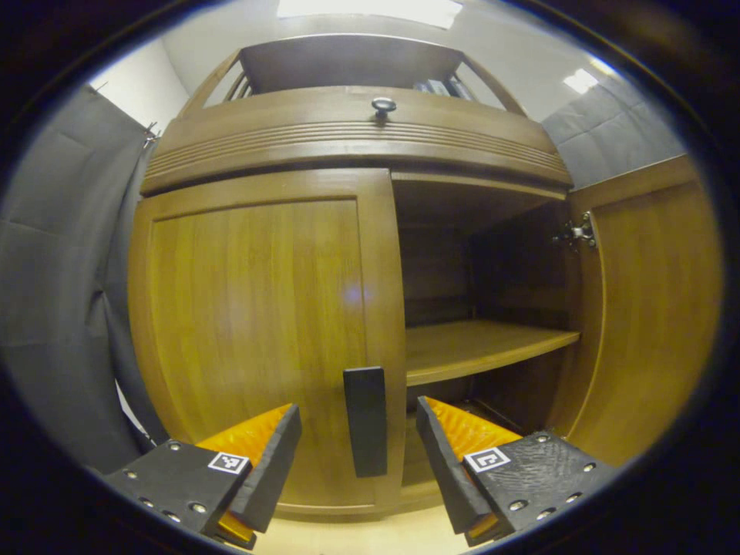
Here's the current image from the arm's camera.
### how far away is the spot at pixel x=327, y=331 from the camera in this shot
about 21.1 cm

### how far away is the spot at pixel x=165, y=240 from the camera in this shot
about 18.8 cm

### how far away is the spot at pixel x=556, y=200 from the camera in this shot
about 28.3 cm

### how far away is the spot at pixel x=371, y=462 from the camera in this shot
about 17.8 cm

### how far away is the spot at pixel x=443, y=299 from the camera in this shot
about 62.5 cm

### how far away is the spot at pixel x=471, y=204 from the camera in this shot
about 34.4 cm

